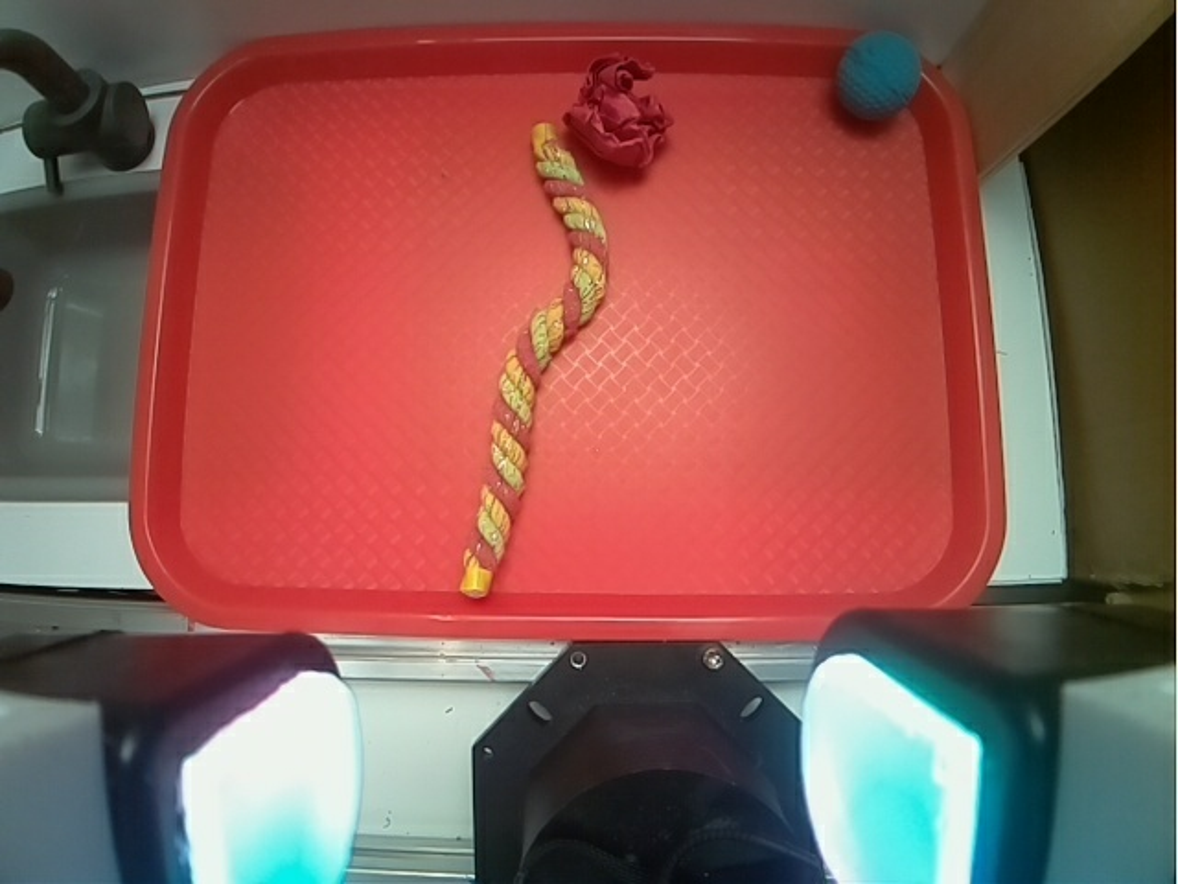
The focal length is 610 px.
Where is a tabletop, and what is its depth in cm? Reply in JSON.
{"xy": [1033, 369], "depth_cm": 28.5}
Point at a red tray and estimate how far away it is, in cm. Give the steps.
Location: (794, 422)
Edge pixels: (144, 332), (991, 332)
Size in pixels = 991 − 144 = 847 px
True size ≈ 40.2 cm
Distance = focal length × true size ÷ size in pixels = 610 × 40.2 ÷ 847 = 29.0 cm
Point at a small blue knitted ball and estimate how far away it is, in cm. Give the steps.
Location: (882, 74)
Edge pixels: (838, 75), (921, 75)
Size in pixels = 921 − 838 = 83 px
True size ≈ 3.9 cm
Distance = focal length × true size ÷ size in pixels = 610 × 3.9 ÷ 83 = 28.7 cm
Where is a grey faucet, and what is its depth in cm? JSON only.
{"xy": [74, 102], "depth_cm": 26.7}
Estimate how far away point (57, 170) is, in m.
0.300
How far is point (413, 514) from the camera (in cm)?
28.0
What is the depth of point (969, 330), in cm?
27.7
